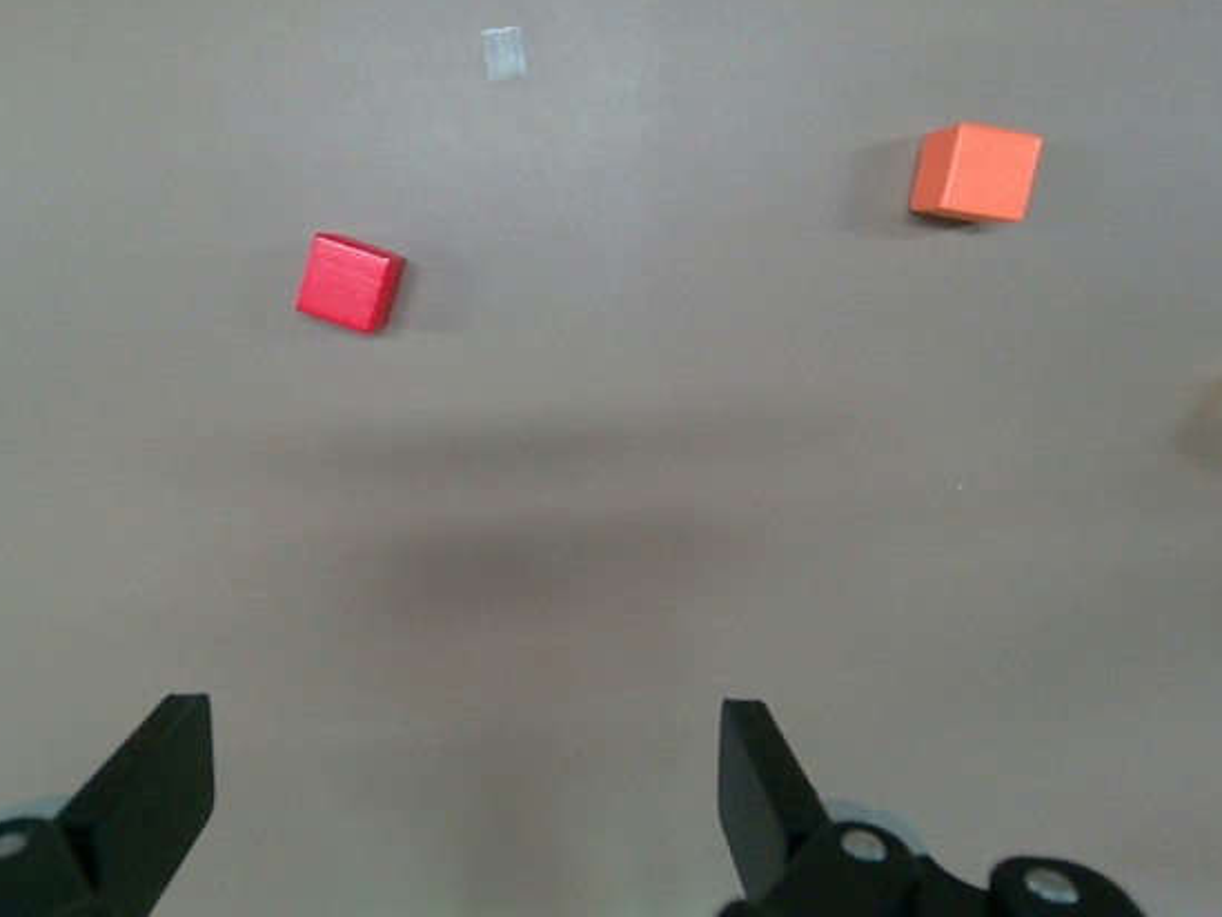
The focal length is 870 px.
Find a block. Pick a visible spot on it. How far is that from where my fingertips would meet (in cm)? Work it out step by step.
Where the fingertips would meet: at (469, 718), depth ≈ 16.4 cm
Block: at (973, 165), depth ≈ 49.9 cm
Ahead = object depth − fingertip depth = 49.9 − 16.4 = 33.5 cm
Right of the fingertips ≈ 27.2 cm
Down from the fingertips ≈ -19.4 cm
Total distance = √(ahead² + right² + down²) = √(33.5² + 27.2² + (-19.4)²) = 47.3 cm
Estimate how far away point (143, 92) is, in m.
0.545
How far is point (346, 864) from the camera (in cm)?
64.4
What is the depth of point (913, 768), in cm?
61.7
